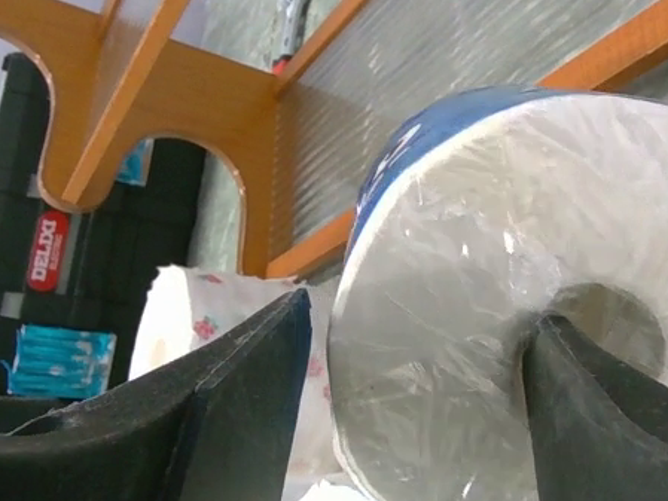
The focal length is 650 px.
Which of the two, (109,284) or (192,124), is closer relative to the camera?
(192,124)

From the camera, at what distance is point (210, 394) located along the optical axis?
0.092 m

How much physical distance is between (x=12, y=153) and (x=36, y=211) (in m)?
0.061

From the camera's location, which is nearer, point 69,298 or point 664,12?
point 664,12

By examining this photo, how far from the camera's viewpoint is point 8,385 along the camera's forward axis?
26.31 inches

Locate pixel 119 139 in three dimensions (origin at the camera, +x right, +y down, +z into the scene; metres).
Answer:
(-0.138, -0.074, 0.447)

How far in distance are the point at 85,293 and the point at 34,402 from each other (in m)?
0.191

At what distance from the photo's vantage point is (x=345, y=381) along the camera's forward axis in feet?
0.420

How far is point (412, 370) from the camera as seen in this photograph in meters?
0.125

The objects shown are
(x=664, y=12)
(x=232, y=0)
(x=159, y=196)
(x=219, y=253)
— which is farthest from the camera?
(x=232, y=0)

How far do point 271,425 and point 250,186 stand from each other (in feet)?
1.296

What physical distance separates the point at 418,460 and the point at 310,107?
403 mm

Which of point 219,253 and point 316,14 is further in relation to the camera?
point 219,253

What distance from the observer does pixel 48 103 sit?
2.291ft

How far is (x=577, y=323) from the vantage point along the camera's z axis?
0.402 ft

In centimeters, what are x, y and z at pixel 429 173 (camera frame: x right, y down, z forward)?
(1.8, -1.4, 11.6)

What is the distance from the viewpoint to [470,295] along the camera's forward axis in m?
0.120

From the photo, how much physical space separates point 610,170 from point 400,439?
6.6 centimetres

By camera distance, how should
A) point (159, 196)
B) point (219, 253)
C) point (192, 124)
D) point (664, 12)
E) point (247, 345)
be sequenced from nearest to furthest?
point (247, 345) → point (664, 12) → point (192, 124) → point (219, 253) → point (159, 196)

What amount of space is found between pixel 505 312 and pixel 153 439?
0.068m

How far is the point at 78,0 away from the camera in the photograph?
3.000 ft

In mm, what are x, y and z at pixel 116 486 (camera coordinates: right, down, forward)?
(-21, 23, 68)

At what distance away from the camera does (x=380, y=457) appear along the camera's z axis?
13.0cm
